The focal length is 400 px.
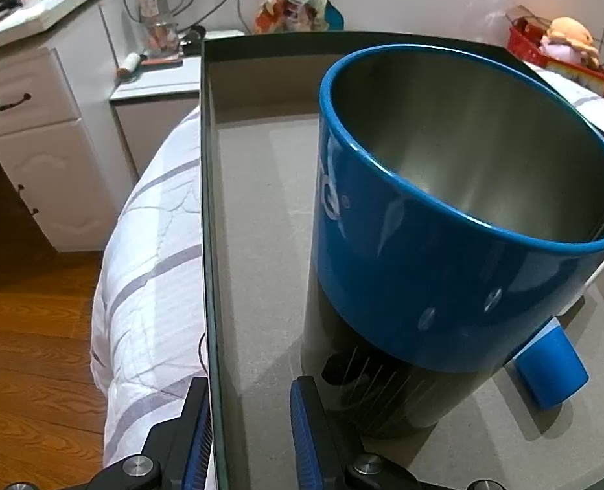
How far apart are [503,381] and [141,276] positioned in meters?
0.171

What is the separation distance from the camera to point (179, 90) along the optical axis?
0.848 meters

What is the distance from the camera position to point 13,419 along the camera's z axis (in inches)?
28.38

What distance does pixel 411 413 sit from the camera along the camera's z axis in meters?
0.104

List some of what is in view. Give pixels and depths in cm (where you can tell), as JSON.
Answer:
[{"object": "small blue cap", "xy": [552, 371], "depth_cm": 12.9}, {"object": "dark cylinder", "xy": [383, 398], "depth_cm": 9.7}, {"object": "dark green box lid", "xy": [210, 276]}]

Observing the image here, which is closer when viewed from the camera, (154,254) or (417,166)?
(417,166)

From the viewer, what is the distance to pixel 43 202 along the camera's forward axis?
90.2 centimetres

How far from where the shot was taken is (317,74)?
0.257 metres

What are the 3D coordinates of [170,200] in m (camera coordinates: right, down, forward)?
(-0.072, -0.026, 0.210)

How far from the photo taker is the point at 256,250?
18.8cm

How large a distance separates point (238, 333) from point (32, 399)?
93.5cm

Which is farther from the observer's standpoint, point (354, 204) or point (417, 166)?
point (417, 166)

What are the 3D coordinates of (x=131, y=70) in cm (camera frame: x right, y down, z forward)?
(-41.6, -45.9, 88.4)

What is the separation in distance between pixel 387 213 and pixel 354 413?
0.077 metres

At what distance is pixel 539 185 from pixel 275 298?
0.381 ft

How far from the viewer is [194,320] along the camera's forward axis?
0.160 meters

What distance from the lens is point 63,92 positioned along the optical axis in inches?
26.47

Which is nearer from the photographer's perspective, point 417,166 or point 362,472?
point 362,472
